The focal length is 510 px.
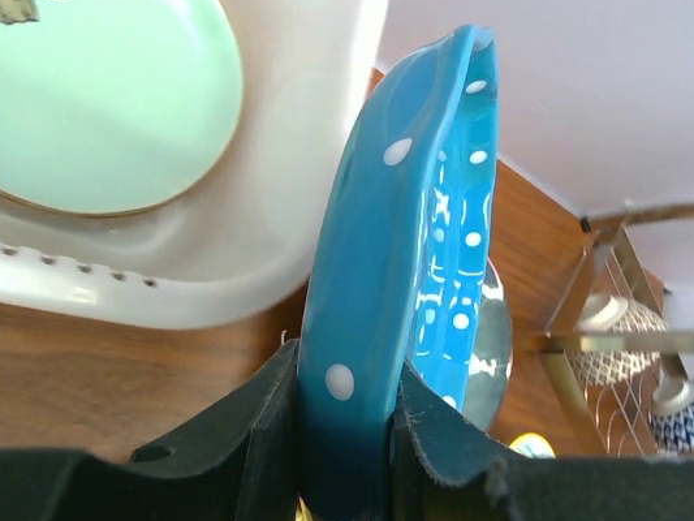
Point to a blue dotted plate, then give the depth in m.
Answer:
[404,279], 0.098 m

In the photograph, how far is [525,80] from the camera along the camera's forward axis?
0.47 metres

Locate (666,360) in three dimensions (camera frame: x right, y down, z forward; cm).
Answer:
(49.1, 15.3, 74.8)

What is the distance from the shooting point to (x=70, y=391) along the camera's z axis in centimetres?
31.1

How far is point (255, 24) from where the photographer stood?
359mm

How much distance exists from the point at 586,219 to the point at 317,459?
695mm

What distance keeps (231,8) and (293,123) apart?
12.6cm

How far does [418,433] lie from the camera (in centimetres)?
8.2

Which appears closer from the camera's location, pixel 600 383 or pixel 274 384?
pixel 274 384

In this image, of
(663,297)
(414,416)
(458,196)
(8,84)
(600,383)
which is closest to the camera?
(414,416)

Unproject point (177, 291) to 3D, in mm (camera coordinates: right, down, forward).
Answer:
(-68, 12, 207)

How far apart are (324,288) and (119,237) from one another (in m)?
0.25

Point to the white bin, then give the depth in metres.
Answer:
(313, 110), 0.301 metres

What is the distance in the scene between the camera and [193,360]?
35.7 cm

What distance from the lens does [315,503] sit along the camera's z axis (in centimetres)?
10.9

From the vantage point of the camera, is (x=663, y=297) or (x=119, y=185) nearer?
(x=119, y=185)

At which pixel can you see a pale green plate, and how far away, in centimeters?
(91,84), 31.5 centimeters

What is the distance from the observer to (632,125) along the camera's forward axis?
49.9cm

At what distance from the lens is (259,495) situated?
80 mm

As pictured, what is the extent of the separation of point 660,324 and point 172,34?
523 millimetres
